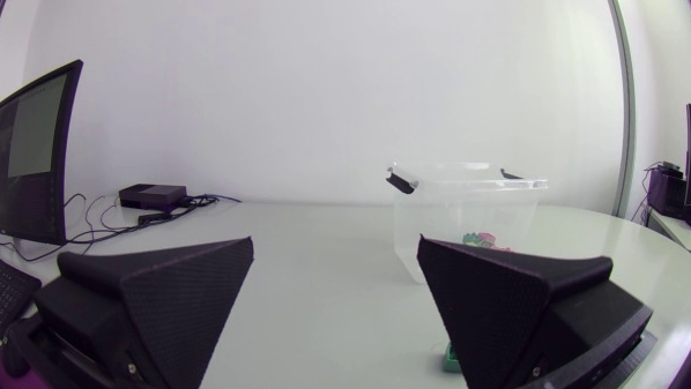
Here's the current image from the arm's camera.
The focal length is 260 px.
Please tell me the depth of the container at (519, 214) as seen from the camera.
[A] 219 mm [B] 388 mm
B
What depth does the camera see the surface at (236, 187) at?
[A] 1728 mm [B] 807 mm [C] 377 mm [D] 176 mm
B
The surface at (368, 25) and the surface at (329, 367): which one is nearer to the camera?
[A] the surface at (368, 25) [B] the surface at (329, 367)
B
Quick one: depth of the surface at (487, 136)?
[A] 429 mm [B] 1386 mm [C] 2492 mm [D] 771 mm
D
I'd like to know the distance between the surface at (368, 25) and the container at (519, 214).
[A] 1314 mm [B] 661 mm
B
